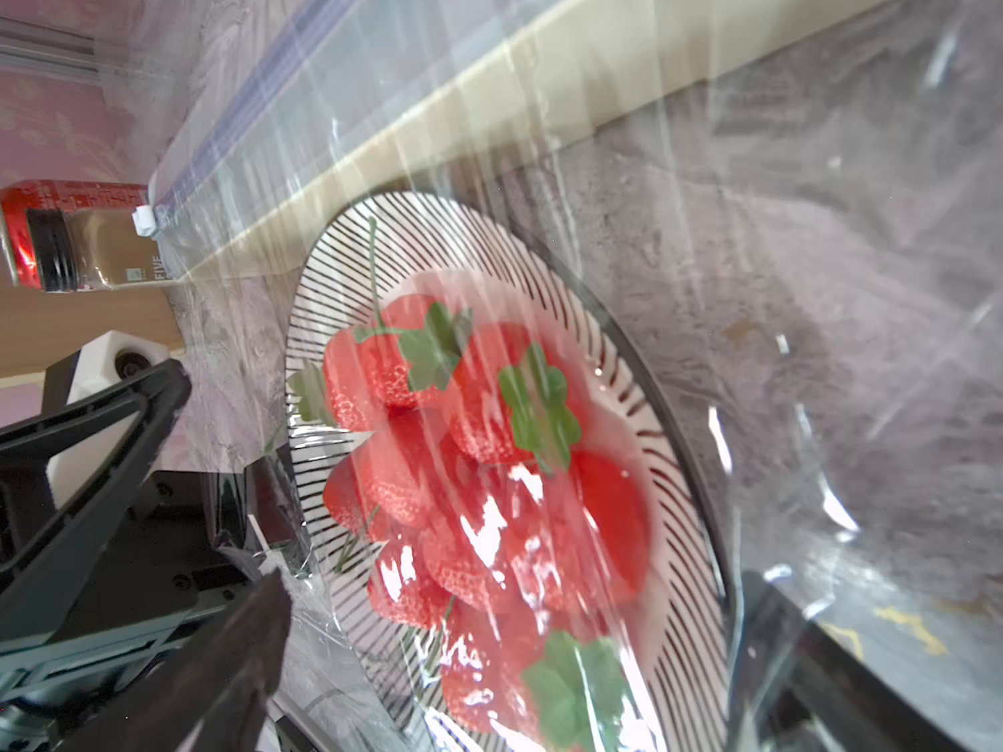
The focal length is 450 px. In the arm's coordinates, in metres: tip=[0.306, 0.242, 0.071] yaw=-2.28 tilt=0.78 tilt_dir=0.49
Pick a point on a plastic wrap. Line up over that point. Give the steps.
Plastic wrap: at (847, 239)
Going straight down, the gripper lands at: (561, 555)
Error right in the picture: about 0.042 m
Error up in the picture: about 0.071 m
Picture right, in the arm's axes = (cos(yaw), sin(yaw)) = (cos(-2.28), sin(-2.28)) = (-0.651, -0.759)
Picture up, in the arm's axes = (-sin(yaw), cos(yaw)) = (0.759, -0.651)
Move = error right * picture right + error up * picture up = 0.042 * (-0.651, -0.759) + 0.071 * (0.759, -0.651) = (0.027, -0.078) m
New position = tip + move = (0.306, 0.242) + (0.027, -0.078) = (0.333, 0.164) m
Distance to move = sqrt(0.027^2 + (-0.078)^2) = 0.083 m
Lined up before moving (within 0.02 m)? 0.083 >= 0.02, so no
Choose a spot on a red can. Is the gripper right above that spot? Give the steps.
Red can: at (37, 194)
Going straight down, the gripper lands at: (561, 555)
Error right in the picture: about -0.337 m
Error up in the picture: about 0.094 m
Picture right, in the arm's axes = (cos(yaw), sin(yaw)) = (cos(-2.28), sin(-2.28)) = (-0.651, -0.759)
Picture up, in the arm's axes = (-sin(yaw), cos(yaw)) = (0.759, -0.651)
Move = error right * picture right + error up * picture up = -0.337 * (-0.651, -0.759) + 0.094 * (0.759, -0.651) = (0.291, 0.195) m
New position = tip + move = (0.306, 0.242) + (0.291, 0.195) = (0.597, 0.437) m
Distance to move = sqrt(0.291^2 + 0.195^2) = 0.350 m
Lined up (within 0.02 m)? 0.350 >= 0.02, so no
